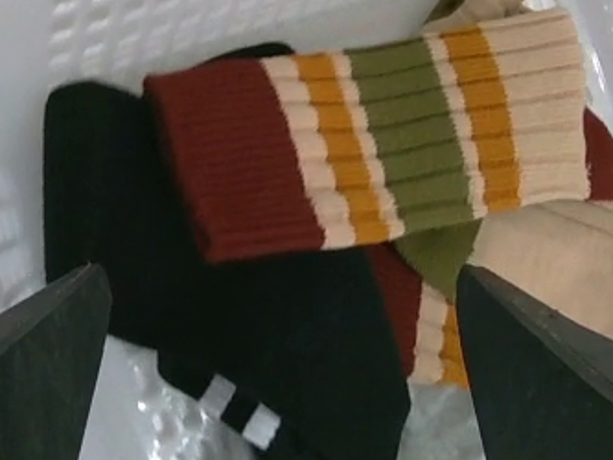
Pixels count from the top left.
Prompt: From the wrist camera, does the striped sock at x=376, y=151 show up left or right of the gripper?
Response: I'd say right.

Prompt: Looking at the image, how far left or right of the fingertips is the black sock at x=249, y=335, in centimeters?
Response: Close to 0.2 cm left.

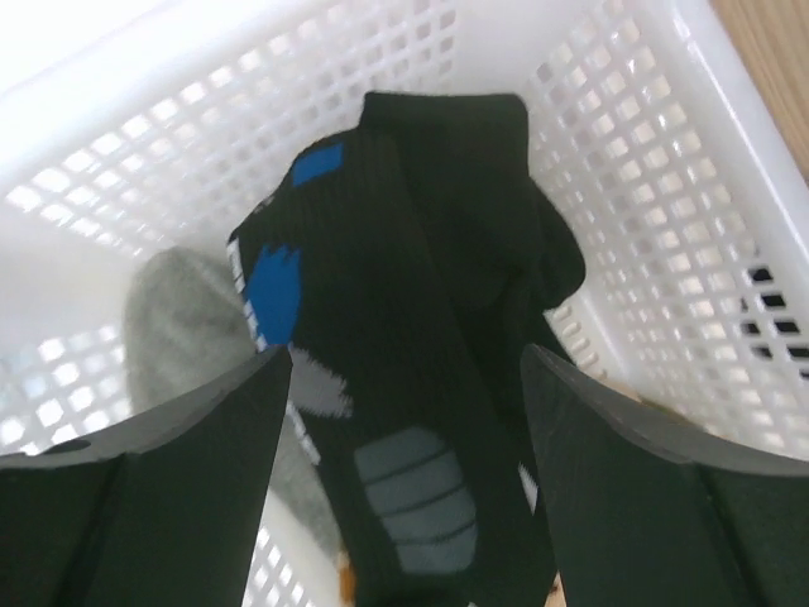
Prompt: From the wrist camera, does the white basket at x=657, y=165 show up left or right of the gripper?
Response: I'd say right.

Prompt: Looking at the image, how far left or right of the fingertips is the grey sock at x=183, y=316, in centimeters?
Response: Close to 9.5 cm left.

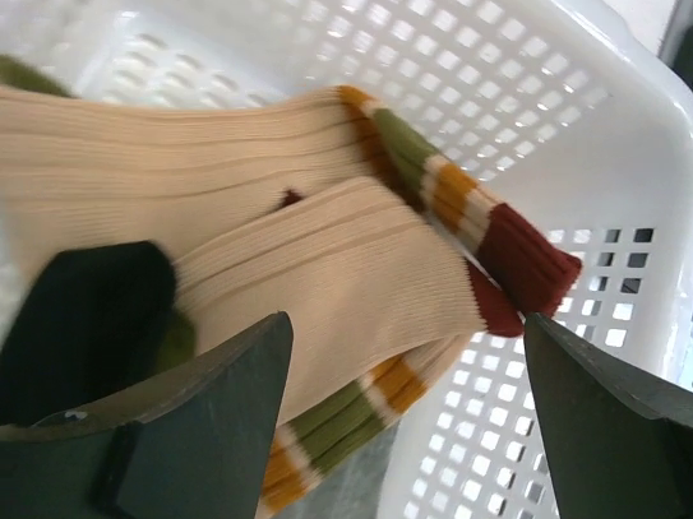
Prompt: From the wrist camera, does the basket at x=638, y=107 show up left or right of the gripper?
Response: I'd say right.

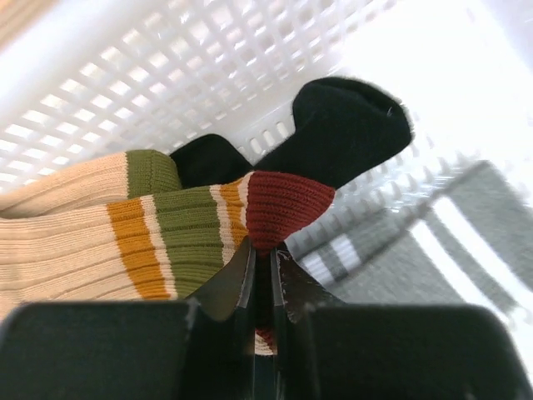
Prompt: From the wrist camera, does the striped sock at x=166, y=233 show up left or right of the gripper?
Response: I'd say left.

